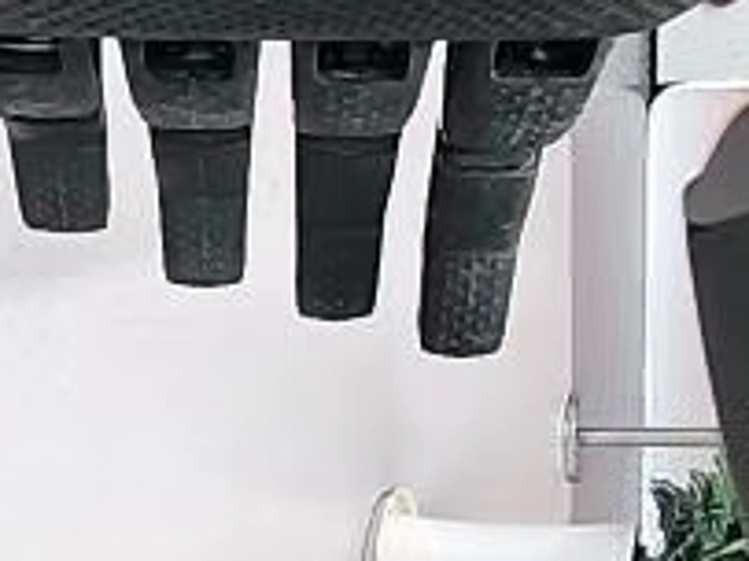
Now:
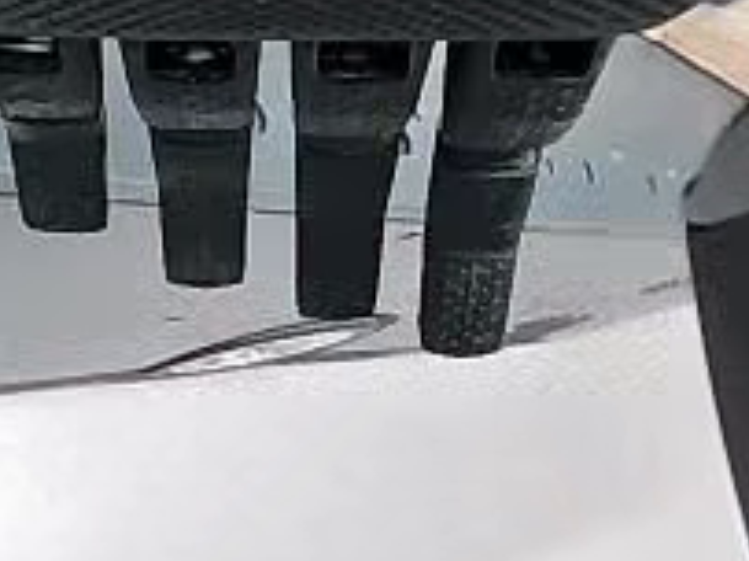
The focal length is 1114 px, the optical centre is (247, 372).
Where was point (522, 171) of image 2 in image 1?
on the gripper
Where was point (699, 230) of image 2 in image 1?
on the gripper
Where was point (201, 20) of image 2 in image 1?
on the gripper
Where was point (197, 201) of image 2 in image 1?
on the gripper
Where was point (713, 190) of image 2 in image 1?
on the gripper
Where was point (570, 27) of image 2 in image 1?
on the gripper
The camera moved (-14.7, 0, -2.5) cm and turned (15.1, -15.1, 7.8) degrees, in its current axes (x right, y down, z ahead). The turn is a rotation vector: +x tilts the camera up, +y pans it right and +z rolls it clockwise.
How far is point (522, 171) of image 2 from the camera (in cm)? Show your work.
In image 1: it moves with the camera, so can't triangulate
Depth by eye: about 15.7 cm
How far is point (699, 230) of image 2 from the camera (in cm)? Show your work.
In image 1: it moves with the camera, so can't triangulate
Depth by eye: about 7.2 cm
